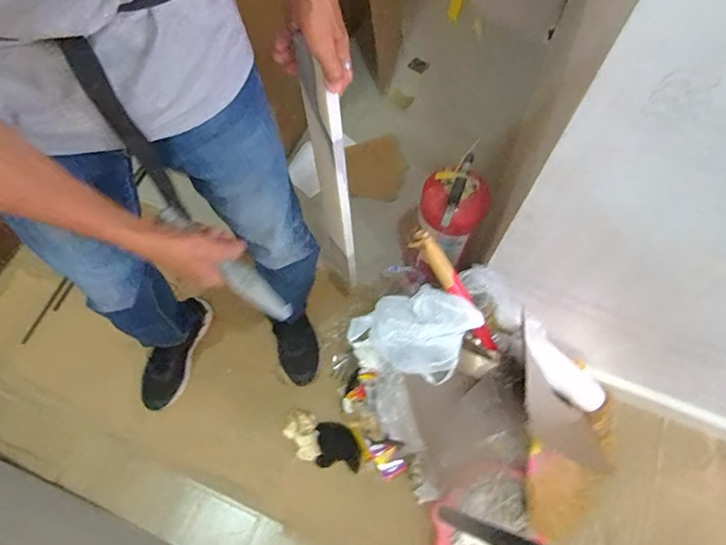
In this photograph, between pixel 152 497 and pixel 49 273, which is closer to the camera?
pixel 152 497

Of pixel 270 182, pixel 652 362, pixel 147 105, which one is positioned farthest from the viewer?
pixel 652 362

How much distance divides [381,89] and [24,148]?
1267 mm

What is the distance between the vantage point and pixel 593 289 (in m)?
0.817

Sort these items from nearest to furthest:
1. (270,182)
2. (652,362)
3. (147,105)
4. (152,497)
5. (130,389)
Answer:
(147,105) < (270,182) < (652,362) < (152,497) < (130,389)

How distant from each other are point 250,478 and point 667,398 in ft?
3.153

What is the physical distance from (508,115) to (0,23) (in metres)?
1.559

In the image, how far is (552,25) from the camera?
161.5cm

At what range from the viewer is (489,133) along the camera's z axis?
1631 mm

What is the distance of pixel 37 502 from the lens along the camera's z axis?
120.0 cm

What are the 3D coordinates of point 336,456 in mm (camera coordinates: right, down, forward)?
(-60, 413, 1067)

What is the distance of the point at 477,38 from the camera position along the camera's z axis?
1.695m

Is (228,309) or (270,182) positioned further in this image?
(228,309)

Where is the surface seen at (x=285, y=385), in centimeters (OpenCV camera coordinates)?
(-18.6, 27.2, 113.8)

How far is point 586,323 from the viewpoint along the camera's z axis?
92.3cm

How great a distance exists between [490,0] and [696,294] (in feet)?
4.694

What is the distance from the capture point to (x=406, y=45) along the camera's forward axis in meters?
1.661

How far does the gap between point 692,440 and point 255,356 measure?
1.071 metres

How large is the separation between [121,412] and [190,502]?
0.282m

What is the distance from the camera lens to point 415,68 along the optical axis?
160.7 cm

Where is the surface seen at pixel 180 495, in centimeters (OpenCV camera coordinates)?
(-41.2, 50.3, 107.0)

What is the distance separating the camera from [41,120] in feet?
1.450

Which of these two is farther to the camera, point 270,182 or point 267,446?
point 267,446
